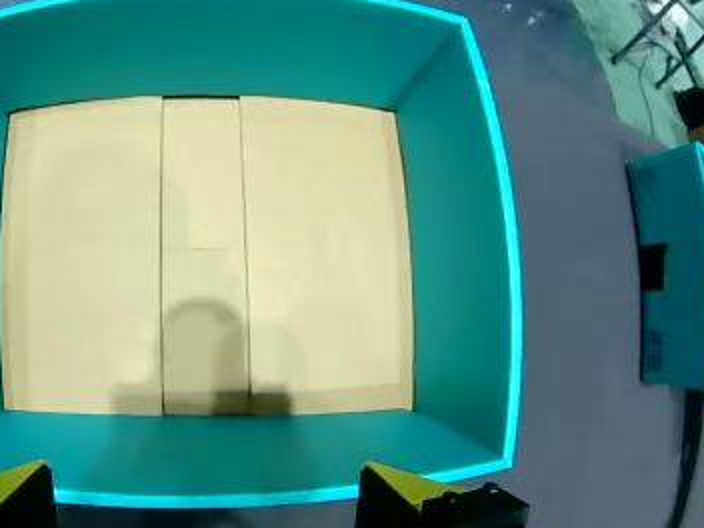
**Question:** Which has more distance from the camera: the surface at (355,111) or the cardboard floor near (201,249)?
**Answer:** The surface at (355,111)

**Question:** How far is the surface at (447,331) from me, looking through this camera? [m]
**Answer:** Approx. 0.318 meters

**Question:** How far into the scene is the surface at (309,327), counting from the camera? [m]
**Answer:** Approx. 0.335 meters

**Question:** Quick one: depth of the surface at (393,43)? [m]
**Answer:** Approx. 0.286 meters

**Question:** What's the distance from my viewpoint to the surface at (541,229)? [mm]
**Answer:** Approx. 436 millimeters

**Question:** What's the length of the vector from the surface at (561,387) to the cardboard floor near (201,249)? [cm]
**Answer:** Approx. 40.7 centimeters

